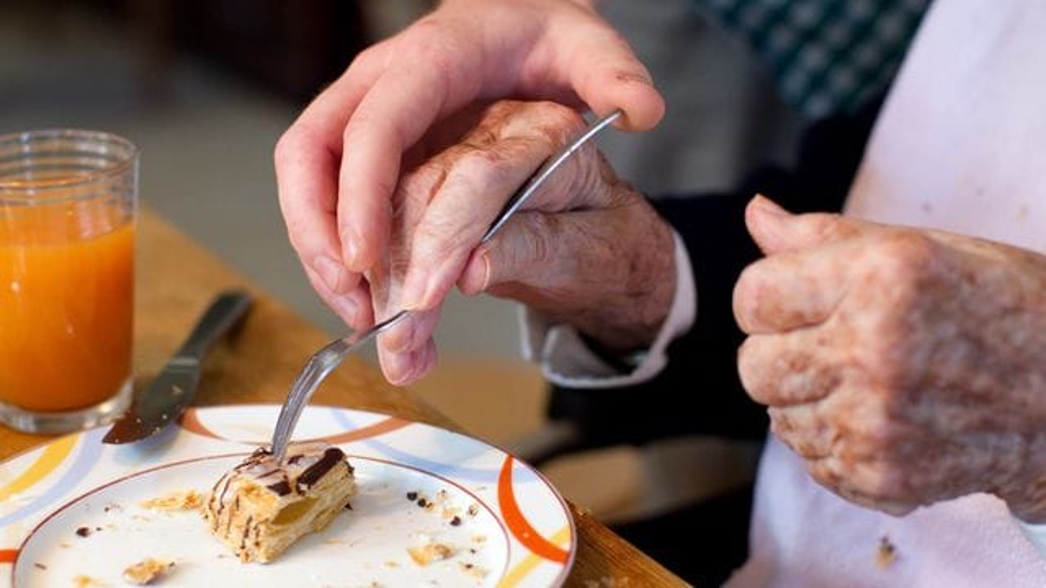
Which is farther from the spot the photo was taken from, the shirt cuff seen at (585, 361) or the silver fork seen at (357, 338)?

That would be the shirt cuff.

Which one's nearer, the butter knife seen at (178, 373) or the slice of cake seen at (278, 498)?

Looks like the slice of cake.

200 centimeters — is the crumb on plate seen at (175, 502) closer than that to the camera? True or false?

true

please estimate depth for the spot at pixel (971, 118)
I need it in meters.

About 0.952 meters.

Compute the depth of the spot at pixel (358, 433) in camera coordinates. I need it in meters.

I'd say 0.830 meters.

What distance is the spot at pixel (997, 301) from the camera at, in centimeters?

Looks like 70.2 centimeters.

